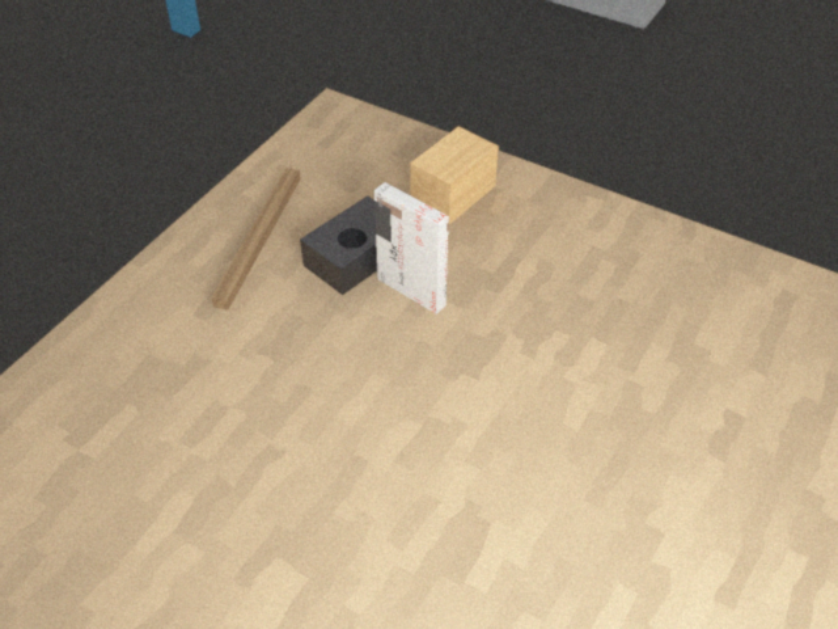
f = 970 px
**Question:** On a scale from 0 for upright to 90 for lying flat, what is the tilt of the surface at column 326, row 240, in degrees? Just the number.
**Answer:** 90

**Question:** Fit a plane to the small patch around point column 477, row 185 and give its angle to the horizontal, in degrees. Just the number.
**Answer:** 90

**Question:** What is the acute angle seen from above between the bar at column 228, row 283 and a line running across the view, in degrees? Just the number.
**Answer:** 75

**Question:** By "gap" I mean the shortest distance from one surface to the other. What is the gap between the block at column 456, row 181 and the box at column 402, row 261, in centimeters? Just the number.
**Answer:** 8.1

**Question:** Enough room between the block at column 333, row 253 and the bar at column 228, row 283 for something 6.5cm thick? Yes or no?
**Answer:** no

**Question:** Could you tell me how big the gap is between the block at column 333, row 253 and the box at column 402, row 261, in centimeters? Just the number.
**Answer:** 0.7

